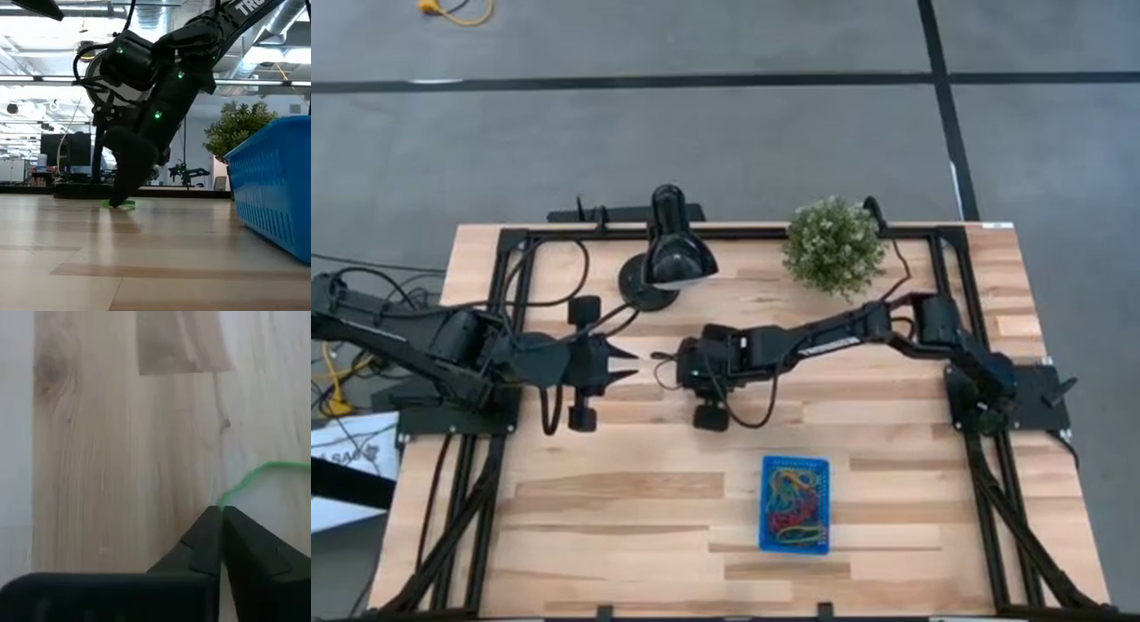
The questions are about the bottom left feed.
Operator: Can you measure the pale wooden table at (90, 466) to the spot at (20, 414)? Answer in a sentence.
Robot: That's roughly 3.6 centimetres.
Operator: How far is the spot at (257, 359) from where the picture was taken? Tell me briefly.
Robot: Somewhere near 11.6 centimetres.
Operator: Are the camera and the pale wooden table at (90, 466) less than 5 centimetres apart?
Robot: no
Operator: Give me the range from the camera to the spot at (21, 552). Answer in a sentence.
Robot: That's 11.2 centimetres.
Operator: What's the spatial distance between the spot at (21, 552) and the spot at (2, 440)? Answer in a sentence.
Robot: It's about 4.4 centimetres.
